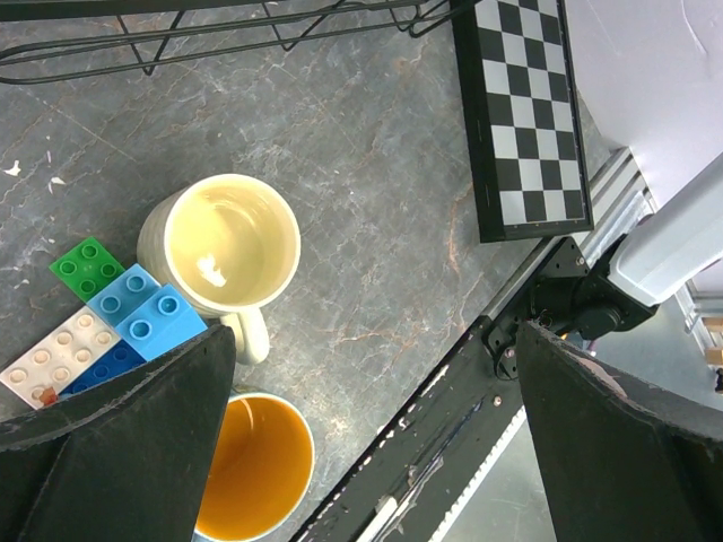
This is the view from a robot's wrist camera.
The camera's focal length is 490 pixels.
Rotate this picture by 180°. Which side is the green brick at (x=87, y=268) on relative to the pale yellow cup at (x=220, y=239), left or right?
Right.
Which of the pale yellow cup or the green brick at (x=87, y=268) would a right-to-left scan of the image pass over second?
The green brick.
